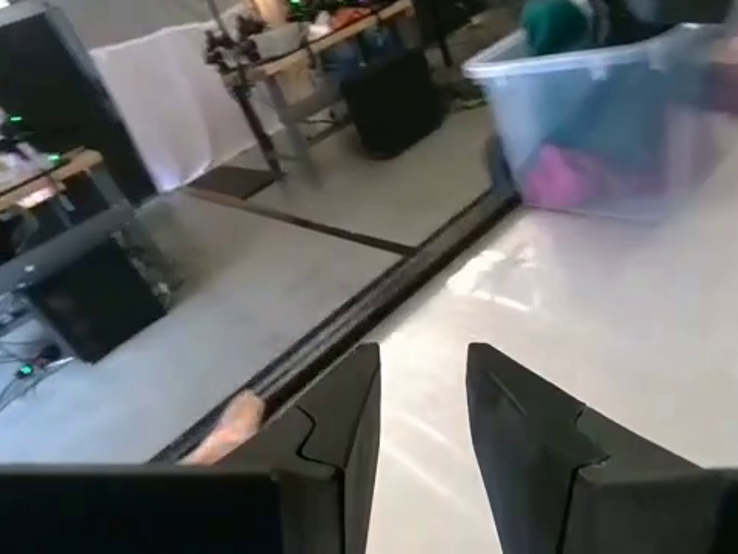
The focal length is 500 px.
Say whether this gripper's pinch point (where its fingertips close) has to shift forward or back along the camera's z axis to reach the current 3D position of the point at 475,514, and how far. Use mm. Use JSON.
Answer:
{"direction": "forward", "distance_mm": 154}

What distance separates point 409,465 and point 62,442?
232.3cm

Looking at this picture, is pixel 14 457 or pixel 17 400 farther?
pixel 17 400

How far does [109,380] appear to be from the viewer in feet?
7.871

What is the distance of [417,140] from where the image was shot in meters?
3.653

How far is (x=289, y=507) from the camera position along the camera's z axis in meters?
0.034

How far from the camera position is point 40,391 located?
8.414ft

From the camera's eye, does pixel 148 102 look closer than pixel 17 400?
No

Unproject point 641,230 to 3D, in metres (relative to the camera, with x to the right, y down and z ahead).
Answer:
(0.228, -0.039, 0.409)

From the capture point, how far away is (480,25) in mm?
4521

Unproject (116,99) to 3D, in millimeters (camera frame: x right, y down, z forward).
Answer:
(-2002, -1406, 3995)

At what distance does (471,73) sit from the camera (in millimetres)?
440

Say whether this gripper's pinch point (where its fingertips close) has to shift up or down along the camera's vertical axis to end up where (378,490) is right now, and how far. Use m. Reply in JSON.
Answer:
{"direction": "down", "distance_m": 0.109}

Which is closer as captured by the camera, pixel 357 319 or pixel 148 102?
pixel 357 319

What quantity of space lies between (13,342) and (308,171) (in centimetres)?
218.2

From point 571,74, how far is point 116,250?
8.918ft

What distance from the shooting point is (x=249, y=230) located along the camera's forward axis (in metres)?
3.381

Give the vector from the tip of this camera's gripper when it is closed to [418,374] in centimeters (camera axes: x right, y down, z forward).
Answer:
(2.4, 5.2, 26.0)

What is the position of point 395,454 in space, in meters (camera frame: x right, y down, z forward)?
(0.017, 0.113, 0.315)

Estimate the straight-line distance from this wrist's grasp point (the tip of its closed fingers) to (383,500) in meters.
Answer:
0.214

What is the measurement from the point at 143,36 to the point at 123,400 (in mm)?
3124

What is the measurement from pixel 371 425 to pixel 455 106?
419.3cm

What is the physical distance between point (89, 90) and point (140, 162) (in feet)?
2.060

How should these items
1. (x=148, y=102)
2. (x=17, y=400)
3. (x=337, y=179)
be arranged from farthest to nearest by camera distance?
(x=148, y=102) → (x=337, y=179) → (x=17, y=400)

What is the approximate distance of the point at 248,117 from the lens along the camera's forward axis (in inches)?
148.12

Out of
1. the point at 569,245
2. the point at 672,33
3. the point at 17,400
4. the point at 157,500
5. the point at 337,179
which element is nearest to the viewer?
the point at 157,500

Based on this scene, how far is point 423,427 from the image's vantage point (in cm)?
32.5
